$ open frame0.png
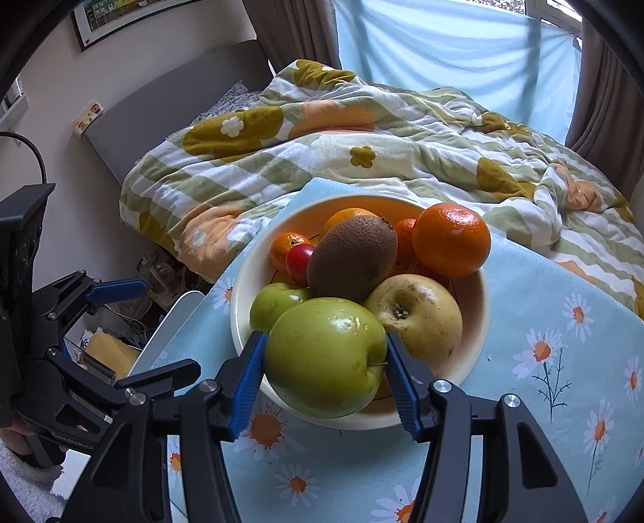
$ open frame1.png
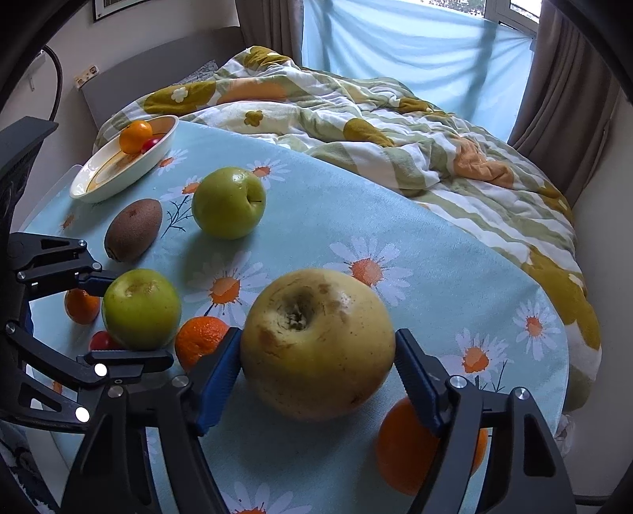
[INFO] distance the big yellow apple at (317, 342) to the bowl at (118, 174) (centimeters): 28.5
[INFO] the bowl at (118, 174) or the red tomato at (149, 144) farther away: red tomato
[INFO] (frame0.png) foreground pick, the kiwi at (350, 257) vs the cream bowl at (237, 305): kiwi
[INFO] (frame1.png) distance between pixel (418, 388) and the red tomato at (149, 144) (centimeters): 37.6
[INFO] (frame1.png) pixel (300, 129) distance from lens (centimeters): 62.4
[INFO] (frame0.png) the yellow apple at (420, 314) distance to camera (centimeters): 12.5
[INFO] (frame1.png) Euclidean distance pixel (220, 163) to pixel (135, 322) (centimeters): 20.8
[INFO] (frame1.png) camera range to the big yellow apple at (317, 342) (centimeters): 8.0
